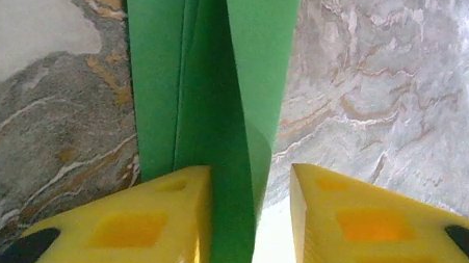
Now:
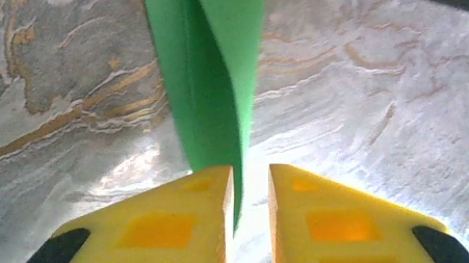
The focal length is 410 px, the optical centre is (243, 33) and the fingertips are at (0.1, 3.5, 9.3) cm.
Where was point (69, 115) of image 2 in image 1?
out of view
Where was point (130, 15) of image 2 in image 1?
[91, 89]
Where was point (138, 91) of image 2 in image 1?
[98, 187]
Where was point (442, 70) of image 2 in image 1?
[430, 112]
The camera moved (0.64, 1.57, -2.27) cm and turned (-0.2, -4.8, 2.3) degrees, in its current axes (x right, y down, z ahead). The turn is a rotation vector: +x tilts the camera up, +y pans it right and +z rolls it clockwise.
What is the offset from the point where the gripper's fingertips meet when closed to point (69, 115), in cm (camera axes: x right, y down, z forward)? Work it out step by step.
Same point in image 1: out of view, so can't triangulate
Depth by eye ≈ 9.2 cm
Right of the camera = (x - centre x) × depth / focal length = (69 - 243) × 9.2 / 410 = -3.9 cm
Down from the camera = (y - centre y) × depth / focal length = (115 - 33) × 9.2 / 410 = 1.8 cm
From the fingertips = (right, down, depth) - fingertips = (-3.9, 1.8, 9.2) - (0.1, 3.5, 9.3) = (-4.0, -1.7, -0.1) cm
Is that point where the fingertips would close? maybe
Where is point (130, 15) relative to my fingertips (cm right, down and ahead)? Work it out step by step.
Same point in image 1: (91, 89)
Lens distortion: small
Corrected for the turn = (91, 89) rotated by (0.2, 4.8, -2.3) degrees = (131, 91)
Disparity in y = 91 - 15 = 76 px
Pixels from centre = 91 - 33 = 58 px
Depth = (focal length × move down - pixels from centre × move ahead) / disparity = (410 × 1.57 - 58 × (-2.27)) / 76 = (643.7 - (-131.66)) / 76 = 775.36 / 76 = 10.2 cm
Right of the camera = (x - centre x) × depth / focal length = (130 - 243) × 10.2 / 410 = -2.8 cm
Down from the camera = (y - centre y) × depth / focal length = (15 - 33) × 10.2 / 410 = -0.4 cm
From the fingertips = (right, down, depth) - fingertips = (-2.8, -0.4, 10.2) - (0.1, 3.5, 9.3) = (-2.9, -3.9, 0.9) cm
Is that point where the fingertips would close? no
